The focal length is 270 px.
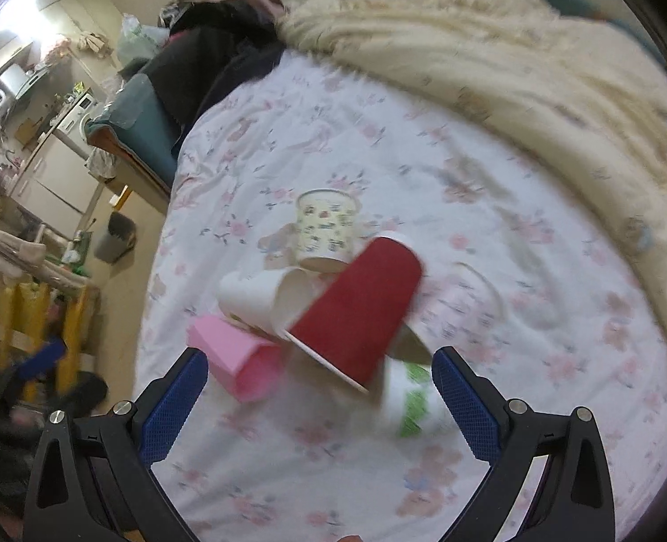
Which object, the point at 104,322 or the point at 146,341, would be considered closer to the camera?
the point at 146,341

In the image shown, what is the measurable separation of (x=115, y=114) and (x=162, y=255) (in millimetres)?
285

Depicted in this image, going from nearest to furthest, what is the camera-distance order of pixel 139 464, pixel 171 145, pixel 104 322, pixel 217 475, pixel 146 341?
1. pixel 139 464
2. pixel 217 475
3. pixel 146 341
4. pixel 171 145
5. pixel 104 322

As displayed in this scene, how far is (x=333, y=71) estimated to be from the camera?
0.49 metres

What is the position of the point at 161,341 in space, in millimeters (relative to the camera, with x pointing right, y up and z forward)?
(-223, -92, 297)

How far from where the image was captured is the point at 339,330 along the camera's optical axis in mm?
198

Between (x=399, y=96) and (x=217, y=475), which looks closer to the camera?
(x=217, y=475)

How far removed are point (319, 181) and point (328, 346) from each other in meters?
0.24

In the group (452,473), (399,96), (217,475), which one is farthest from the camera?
(399,96)

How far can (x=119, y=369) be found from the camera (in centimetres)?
91.3

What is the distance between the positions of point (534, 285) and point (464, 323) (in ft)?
0.40

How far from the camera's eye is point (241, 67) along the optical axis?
2.047 ft

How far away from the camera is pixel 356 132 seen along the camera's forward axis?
0.38m

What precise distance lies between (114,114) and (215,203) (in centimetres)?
27.5

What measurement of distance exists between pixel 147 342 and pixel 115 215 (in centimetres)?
126.4

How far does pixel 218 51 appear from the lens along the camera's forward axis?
0.59 meters

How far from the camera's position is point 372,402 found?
0.24m

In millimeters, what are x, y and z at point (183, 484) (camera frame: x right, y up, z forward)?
(-171, -252, 211)

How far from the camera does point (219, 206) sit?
378 millimetres

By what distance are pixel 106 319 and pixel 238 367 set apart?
4.608 ft

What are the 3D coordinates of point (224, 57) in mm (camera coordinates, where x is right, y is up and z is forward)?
(-339, 692, 628)

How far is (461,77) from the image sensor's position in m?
0.29

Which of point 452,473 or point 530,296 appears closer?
point 452,473
